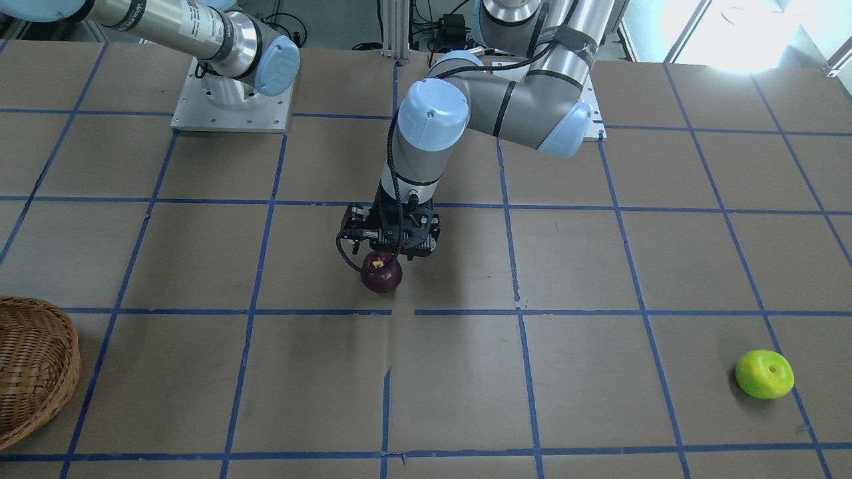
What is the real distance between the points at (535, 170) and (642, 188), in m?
0.238
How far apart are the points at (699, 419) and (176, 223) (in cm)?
103.0
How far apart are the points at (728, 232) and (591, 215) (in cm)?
29.1
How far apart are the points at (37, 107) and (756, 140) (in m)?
1.680
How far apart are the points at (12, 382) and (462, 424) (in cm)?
72.8
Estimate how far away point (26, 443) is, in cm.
71.1
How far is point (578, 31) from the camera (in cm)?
56.6
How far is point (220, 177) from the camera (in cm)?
98.4
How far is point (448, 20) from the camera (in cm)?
222.7
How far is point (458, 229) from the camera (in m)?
0.949
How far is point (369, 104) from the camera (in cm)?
110.6
